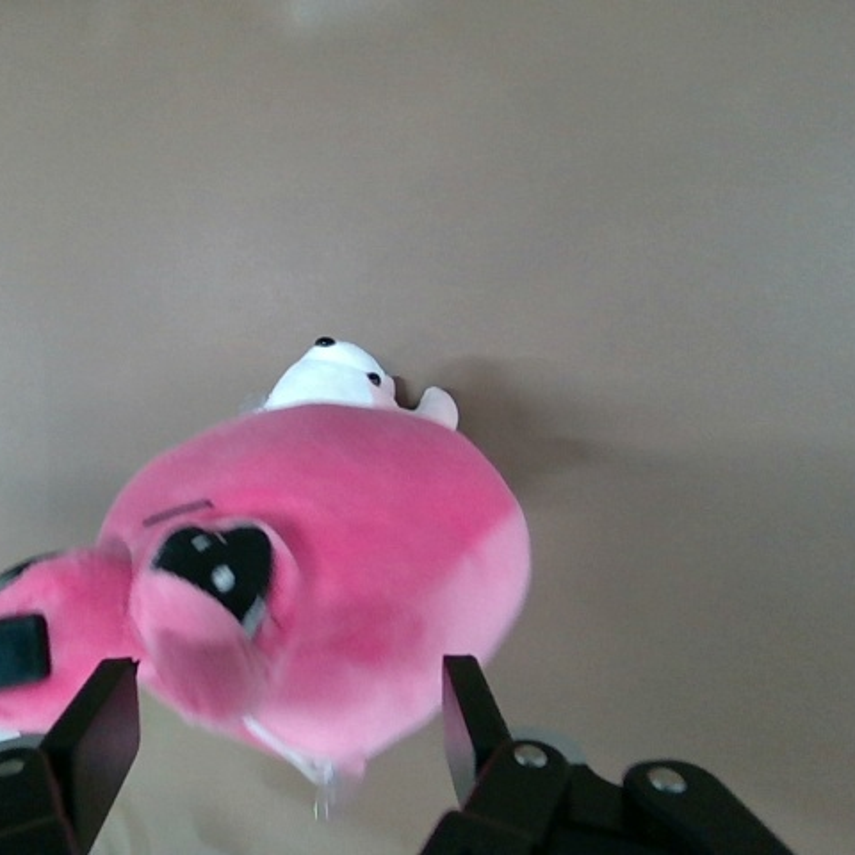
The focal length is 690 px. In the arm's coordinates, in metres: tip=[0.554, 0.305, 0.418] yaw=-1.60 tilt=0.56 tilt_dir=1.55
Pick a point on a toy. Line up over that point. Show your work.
Toy: at (348, 569)
Spot straight below the gripper: (348, 638)
Error right in the image ≈ -0.002 m
Error up in the image ≈ 0.017 m
Image right, in the arm's axes = (cos(yaw), sin(yaw)) = (cos(-1.60), sin(-1.60)) = (-0.029, -1.000)
Image up, in the arm's axes = (-sin(yaw), cos(yaw)) = (1.000, -0.029)
Move = error right × image right + error up × image up = -0.002 × (-0.029, -1.000) + 0.017 × (1.000, -0.029) = (0.017, 0.002) m
Target = tip + move = (0.554, 0.305) + (0.017, 0.002) = (0.571, 0.307) m
Length of the move = √(0.017² + 0.002²) = 0.017 m
Lined up before moving (within 0.02 m)? 0.017 < 0.02, so yes
